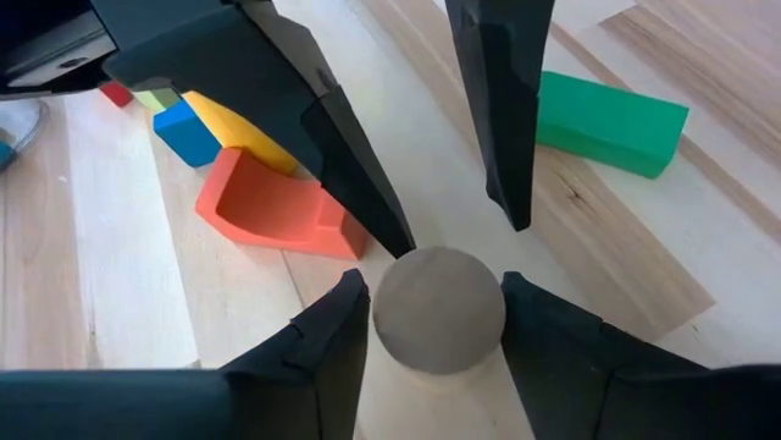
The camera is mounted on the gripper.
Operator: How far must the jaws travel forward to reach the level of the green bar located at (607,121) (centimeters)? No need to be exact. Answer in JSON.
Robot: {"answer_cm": 7}
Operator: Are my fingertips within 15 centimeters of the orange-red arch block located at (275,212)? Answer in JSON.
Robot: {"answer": true}
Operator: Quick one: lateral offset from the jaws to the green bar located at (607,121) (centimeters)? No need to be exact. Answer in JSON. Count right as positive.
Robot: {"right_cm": 8}
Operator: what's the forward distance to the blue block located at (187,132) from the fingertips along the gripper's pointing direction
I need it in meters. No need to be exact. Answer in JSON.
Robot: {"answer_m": 0.08}
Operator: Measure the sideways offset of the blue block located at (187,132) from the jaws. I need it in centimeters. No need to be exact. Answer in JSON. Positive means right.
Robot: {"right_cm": -10}
